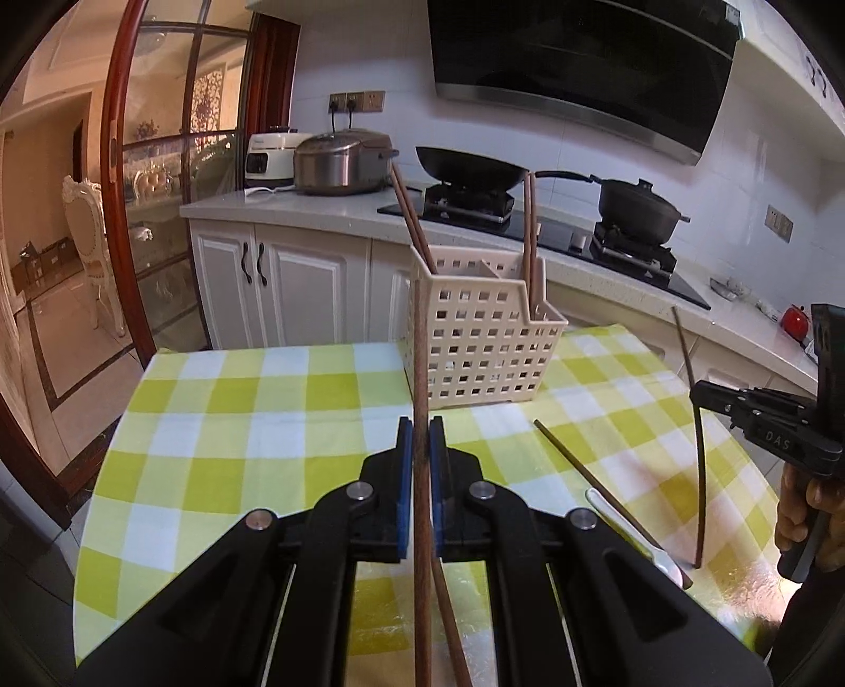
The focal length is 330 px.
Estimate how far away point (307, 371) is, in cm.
35.9
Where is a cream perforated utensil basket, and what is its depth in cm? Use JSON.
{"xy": [488, 349], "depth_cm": 30.0}
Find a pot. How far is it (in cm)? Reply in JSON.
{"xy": [640, 213], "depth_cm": 59.4}
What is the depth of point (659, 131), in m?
0.627
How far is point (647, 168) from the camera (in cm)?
78.4
